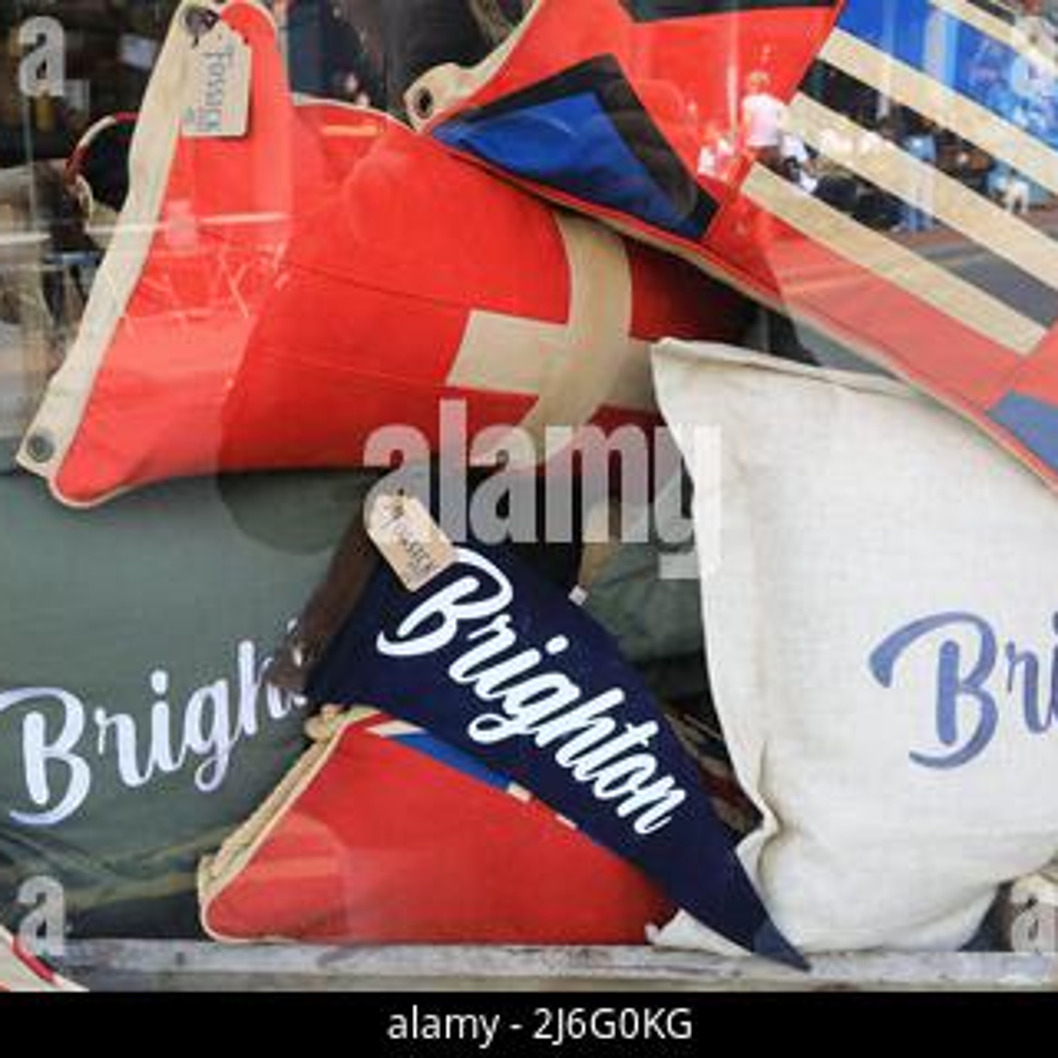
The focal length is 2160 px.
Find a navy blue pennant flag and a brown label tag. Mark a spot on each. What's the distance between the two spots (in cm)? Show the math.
Navy blue pennant flag: at (547, 722), depth: about 159.7 cm
Brown label tag: at (219, 87), depth: about 150.1 cm
Gap across the image: about 50.5 cm
Depth gap = 159.7 - 150.1 = 9.6 cm
Distance = sqrt(gap across the image^2 + depth gap^2) = sqrt(50.5^2 + 9.6^2) = 51.4 cm
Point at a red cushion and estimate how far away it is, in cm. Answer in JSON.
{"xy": [418, 857], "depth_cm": 163.0}
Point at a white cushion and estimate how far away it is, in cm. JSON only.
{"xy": [867, 656], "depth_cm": 157.0}
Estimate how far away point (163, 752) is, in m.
1.62
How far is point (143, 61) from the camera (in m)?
1.56
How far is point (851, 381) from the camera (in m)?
1.57
